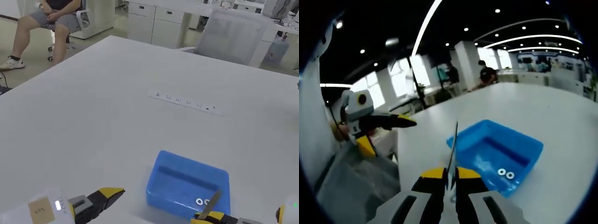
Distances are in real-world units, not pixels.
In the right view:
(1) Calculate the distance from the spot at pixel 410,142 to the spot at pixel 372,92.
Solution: Straight line: 4.21 m.
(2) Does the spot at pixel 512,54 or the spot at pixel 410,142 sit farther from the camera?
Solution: The spot at pixel 512,54 lies farther out.
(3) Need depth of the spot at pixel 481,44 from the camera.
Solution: The camera is 3.79 m from the spot at pixel 481,44.
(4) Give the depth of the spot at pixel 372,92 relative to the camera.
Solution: It's roughly 3.03 m from the lens.
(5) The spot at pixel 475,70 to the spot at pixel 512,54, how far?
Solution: Approximately 3.21 m.
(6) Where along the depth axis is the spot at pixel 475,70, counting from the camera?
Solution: The camera is 3.53 m from the spot at pixel 475,70.
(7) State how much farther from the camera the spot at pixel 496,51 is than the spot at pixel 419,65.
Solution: Estimated 0.63 m.
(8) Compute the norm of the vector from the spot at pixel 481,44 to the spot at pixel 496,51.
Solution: About 1.03 m, straight-line.
